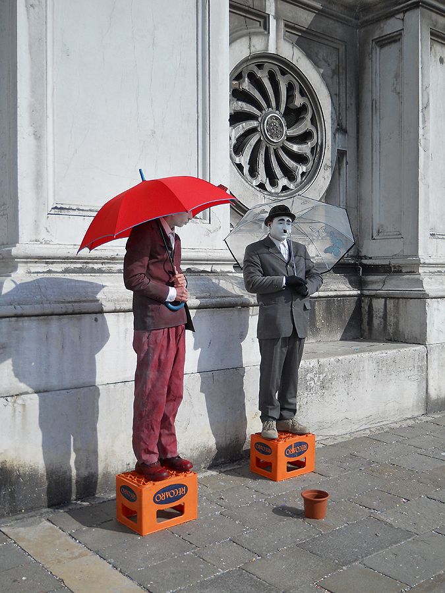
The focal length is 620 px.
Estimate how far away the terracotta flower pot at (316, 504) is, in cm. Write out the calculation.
Edge pixels: (315, 489), (315, 519)
Real size ≈ 18.3 cm
Apparent size = 519 - 489 = 30 px
Depth = focal length × real size / apparent size = 620 × 18.3 / 30 = 378.2 cm
